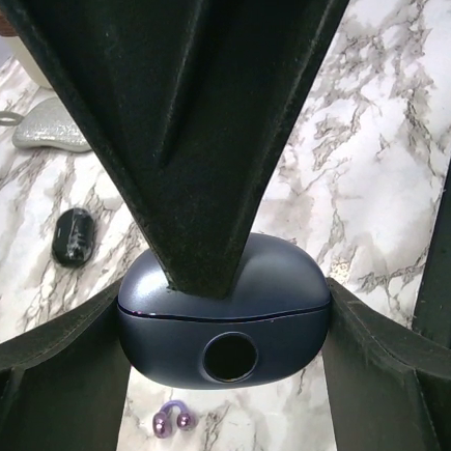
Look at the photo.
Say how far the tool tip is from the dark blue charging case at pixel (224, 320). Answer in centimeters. 4.2 cm.
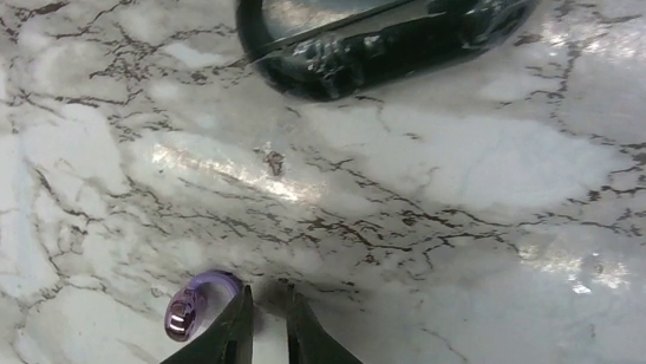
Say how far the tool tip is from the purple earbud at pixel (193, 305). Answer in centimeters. 2.6 cm.
